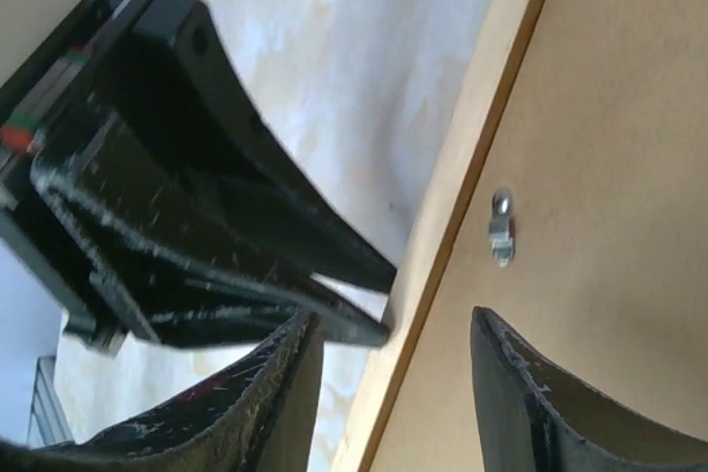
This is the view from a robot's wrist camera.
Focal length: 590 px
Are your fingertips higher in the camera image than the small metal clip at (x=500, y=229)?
no
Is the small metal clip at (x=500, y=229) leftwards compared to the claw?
no
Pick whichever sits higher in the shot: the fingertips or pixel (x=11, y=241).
pixel (x=11, y=241)
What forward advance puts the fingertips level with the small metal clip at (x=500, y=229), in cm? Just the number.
4.3
